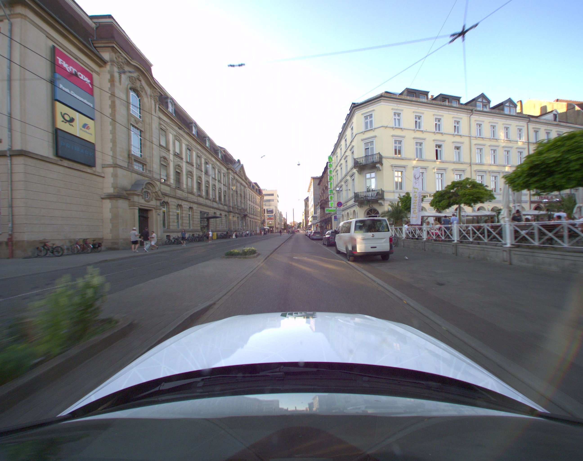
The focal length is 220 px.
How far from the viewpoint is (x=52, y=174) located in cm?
1577

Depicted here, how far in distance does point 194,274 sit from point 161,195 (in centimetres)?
2175

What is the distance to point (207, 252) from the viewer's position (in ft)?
47.8

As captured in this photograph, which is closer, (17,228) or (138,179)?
(17,228)

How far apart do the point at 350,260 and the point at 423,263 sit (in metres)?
2.94

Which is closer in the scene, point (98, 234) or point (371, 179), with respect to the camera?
point (98, 234)

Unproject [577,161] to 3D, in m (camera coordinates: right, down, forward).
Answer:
(7.38, -1.73, 5.70)

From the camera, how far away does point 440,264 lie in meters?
8.04

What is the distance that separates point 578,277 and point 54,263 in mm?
19685

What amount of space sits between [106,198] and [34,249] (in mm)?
6604

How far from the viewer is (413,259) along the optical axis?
372 inches

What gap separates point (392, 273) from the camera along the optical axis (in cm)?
687

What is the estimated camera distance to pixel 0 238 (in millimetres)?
14209

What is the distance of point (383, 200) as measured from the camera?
23.9m

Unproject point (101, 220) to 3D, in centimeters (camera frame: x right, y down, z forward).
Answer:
(-1750, -79, 1965)

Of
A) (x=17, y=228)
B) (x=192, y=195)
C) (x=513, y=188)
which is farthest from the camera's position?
(x=192, y=195)

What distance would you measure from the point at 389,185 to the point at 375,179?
5.64ft

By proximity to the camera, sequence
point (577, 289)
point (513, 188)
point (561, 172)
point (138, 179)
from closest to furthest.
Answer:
point (577, 289), point (561, 172), point (513, 188), point (138, 179)

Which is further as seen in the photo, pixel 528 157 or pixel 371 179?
pixel 371 179

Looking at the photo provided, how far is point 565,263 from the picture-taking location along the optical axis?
232 inches

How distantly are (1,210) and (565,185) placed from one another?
94.2 feet

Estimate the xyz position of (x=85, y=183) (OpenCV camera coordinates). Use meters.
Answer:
(-17.59, -3.78, 18.27)

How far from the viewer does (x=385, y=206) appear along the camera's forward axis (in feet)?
78.5
